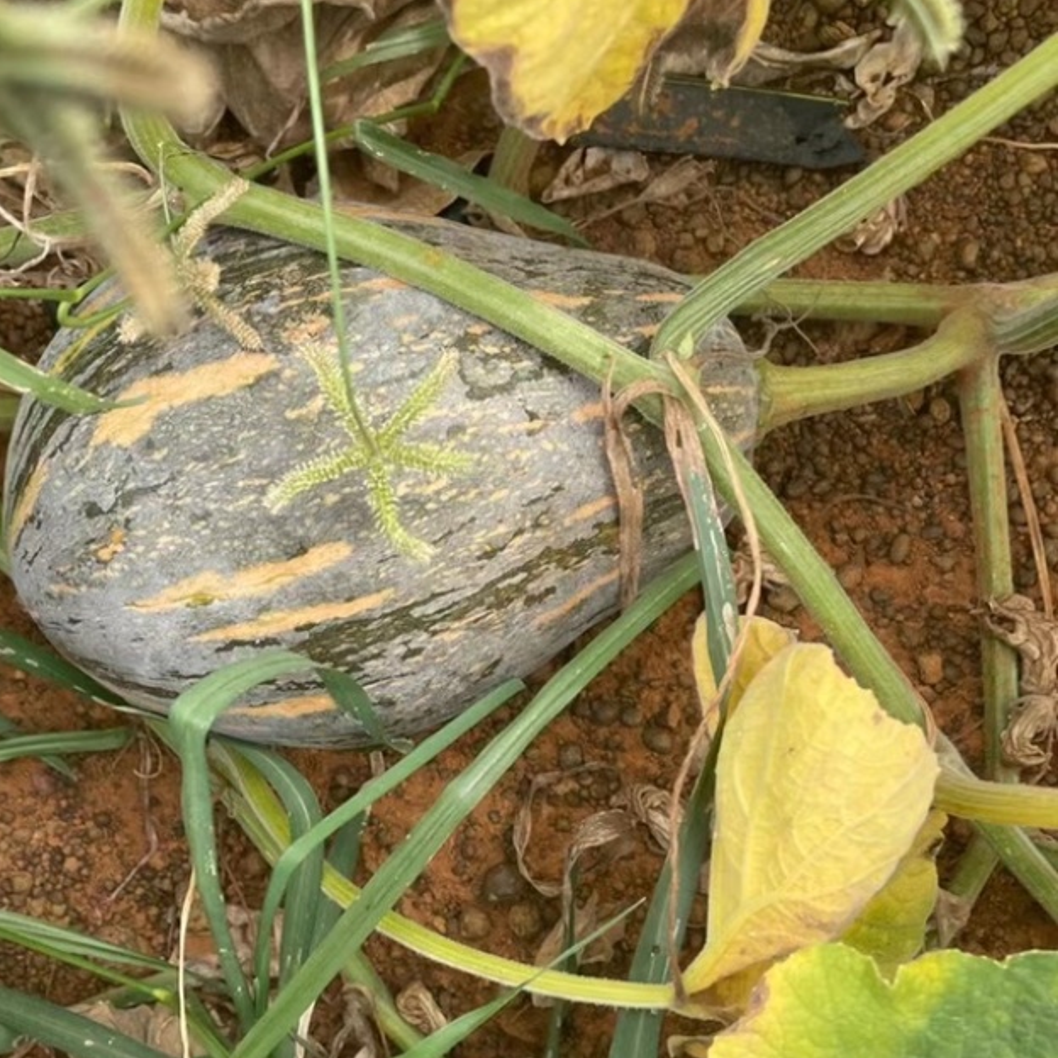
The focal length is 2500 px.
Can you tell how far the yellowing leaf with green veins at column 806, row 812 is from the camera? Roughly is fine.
76 cm
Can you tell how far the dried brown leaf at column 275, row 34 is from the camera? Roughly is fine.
90 cm
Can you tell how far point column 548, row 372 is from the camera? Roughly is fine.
80 cm
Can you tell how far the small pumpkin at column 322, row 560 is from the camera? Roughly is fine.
80 cm
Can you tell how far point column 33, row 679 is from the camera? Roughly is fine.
95 cm
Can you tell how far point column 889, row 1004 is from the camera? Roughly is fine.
76 cm
